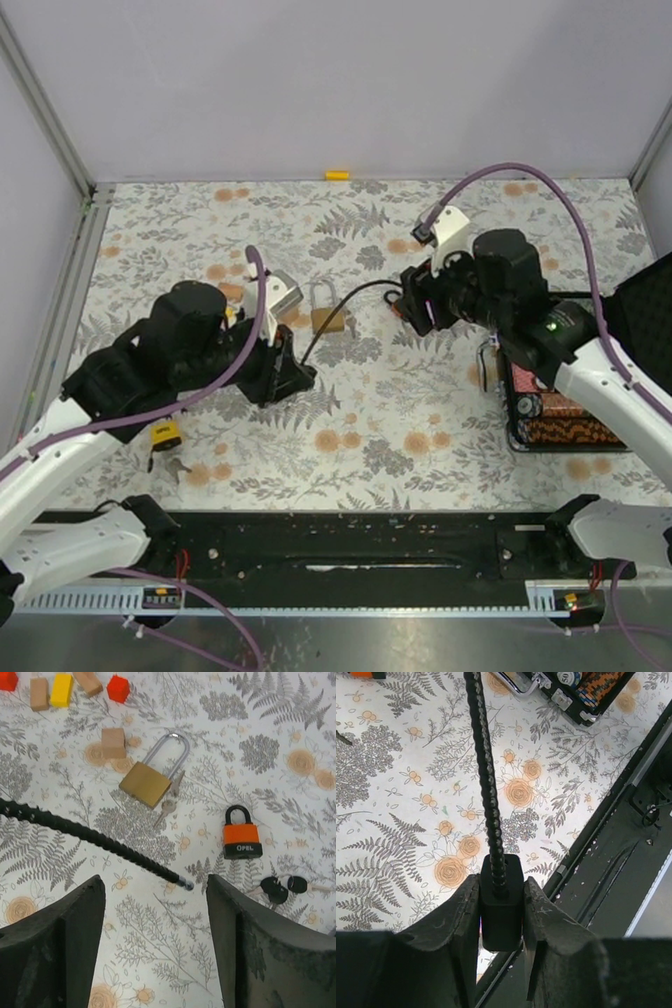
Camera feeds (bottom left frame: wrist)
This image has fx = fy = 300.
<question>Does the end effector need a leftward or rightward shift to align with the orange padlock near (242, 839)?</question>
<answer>right</answer>
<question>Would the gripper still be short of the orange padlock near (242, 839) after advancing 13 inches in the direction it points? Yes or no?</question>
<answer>no</answer>
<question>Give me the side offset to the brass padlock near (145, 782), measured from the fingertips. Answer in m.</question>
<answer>0.014 meters to the left</answer>
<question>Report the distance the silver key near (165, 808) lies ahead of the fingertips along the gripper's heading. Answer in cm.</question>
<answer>21.8 centimeters</answer>
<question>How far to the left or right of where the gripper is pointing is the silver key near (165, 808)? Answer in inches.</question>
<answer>0.5 inches to the right</answer>
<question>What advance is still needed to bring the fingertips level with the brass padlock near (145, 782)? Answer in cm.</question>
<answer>24.0 centimeters</answer>
